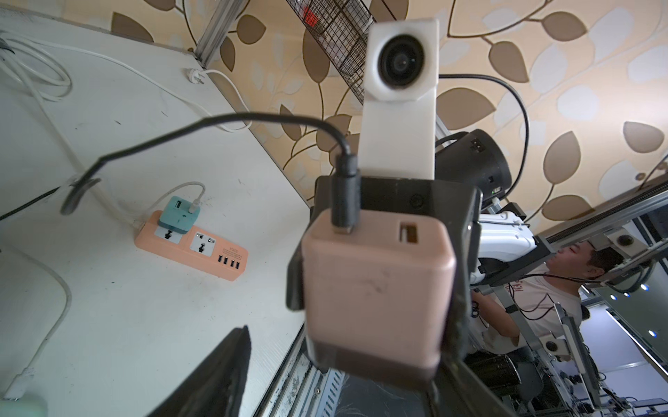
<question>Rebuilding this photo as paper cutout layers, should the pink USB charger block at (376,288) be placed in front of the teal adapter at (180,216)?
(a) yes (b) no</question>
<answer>a</answer>
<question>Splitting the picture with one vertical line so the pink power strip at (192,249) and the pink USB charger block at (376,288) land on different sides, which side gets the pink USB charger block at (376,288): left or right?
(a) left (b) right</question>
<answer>b</answer>
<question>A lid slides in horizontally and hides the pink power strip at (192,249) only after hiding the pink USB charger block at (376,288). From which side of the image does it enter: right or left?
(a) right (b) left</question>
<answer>a</answer>
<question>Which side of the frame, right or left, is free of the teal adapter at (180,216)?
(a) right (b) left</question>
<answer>a</answer>
